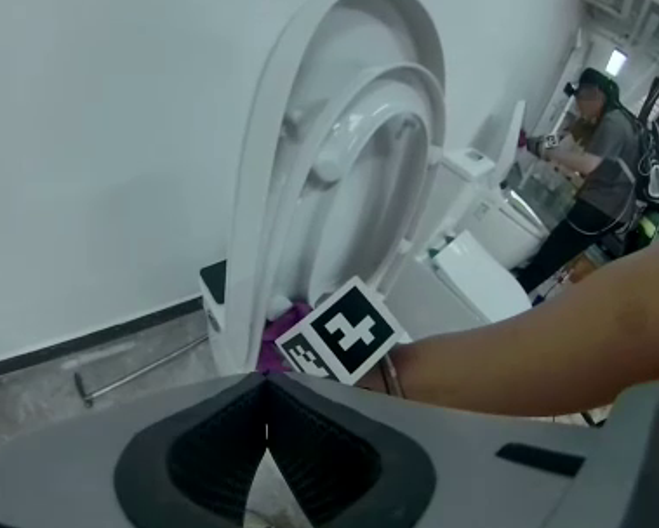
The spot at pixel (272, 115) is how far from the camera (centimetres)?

20.5 centimetres

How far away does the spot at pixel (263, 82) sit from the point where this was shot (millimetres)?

202 millimetres

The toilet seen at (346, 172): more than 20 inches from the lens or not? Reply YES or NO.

NO

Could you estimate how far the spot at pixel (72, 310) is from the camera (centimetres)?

53.0 centimetres

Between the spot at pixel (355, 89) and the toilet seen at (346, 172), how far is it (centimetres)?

8.5 centimetres

